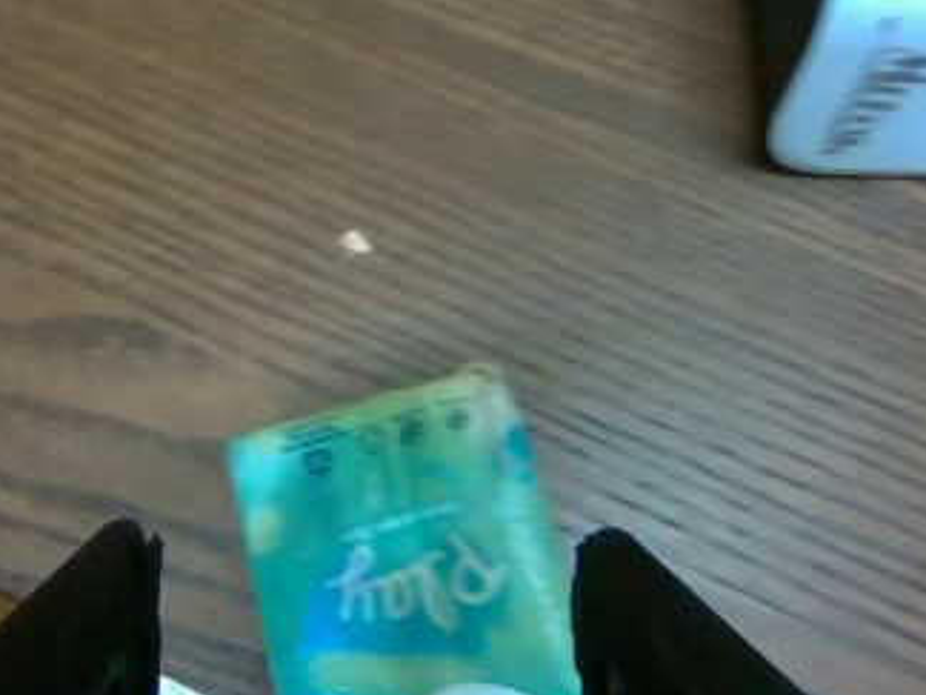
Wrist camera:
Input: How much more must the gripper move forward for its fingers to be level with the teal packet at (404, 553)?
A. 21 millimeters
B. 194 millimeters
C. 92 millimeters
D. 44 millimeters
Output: D
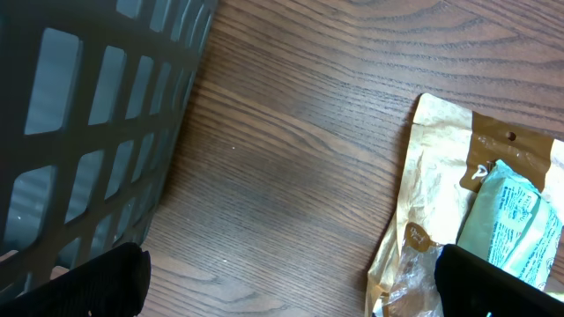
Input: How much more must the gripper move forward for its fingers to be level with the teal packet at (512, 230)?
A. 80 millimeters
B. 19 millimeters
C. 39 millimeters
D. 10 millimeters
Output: A
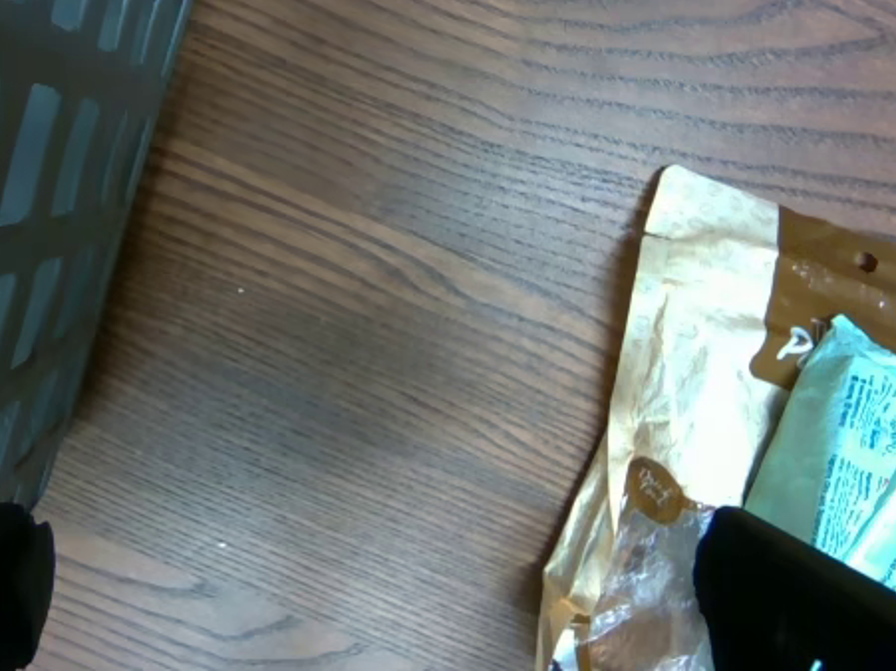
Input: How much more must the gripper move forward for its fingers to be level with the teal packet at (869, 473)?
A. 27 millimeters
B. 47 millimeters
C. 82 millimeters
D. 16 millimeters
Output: C
